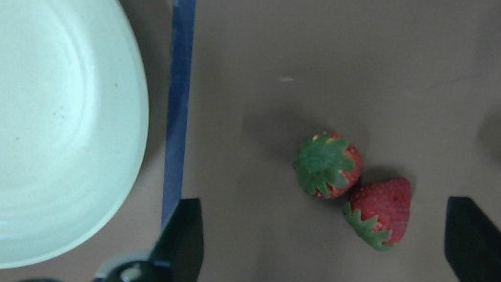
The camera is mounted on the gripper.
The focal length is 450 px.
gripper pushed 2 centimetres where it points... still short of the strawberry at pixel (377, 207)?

Yes.

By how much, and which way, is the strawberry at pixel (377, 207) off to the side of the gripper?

Around 27 millimetres right.

